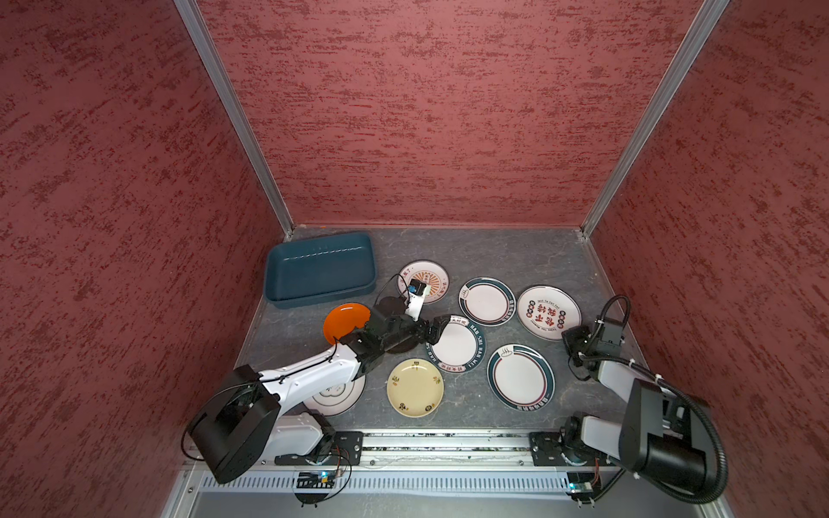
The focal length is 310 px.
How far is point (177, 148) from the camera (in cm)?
71.5
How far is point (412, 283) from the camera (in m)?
0.72
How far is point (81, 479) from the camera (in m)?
0.51
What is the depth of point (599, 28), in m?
0.77
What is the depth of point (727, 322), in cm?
70.0
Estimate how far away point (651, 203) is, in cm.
94.5
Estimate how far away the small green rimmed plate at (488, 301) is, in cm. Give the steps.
Real size ≈ 18.7 cm
Opposite edges: (459, 301), (516, 301)
Size in pixels = 516 - 459 = 57 px
Distance from the camera = focal length · real size / size in pixels = 310 · 18.7 / 57 = 101.7 cm
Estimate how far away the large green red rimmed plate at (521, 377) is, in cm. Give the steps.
Real size ≈ 18.2 cm
Opposite edges: (521, 343), (521, 411)
Size in pixels = 411 - 343 = 68 px
Distance from the camera = focal length · real size / size in pixels = 310 · 18.2 / 68 = 83.0 cm
